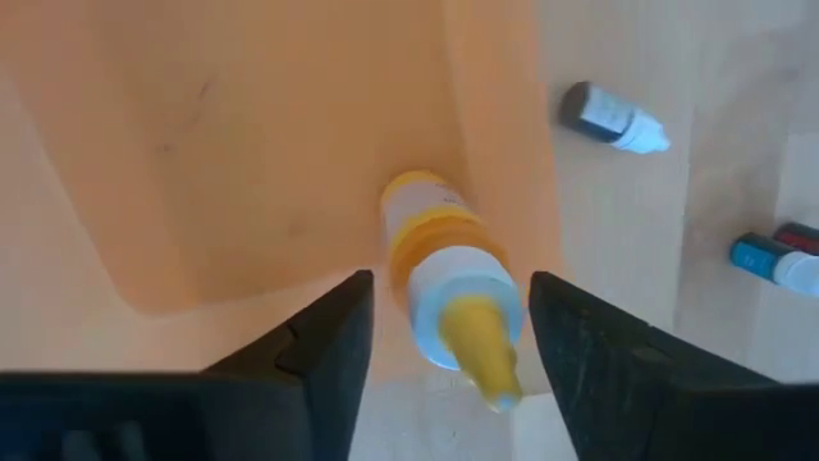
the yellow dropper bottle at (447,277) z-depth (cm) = 9
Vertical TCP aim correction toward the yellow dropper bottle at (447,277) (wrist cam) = up
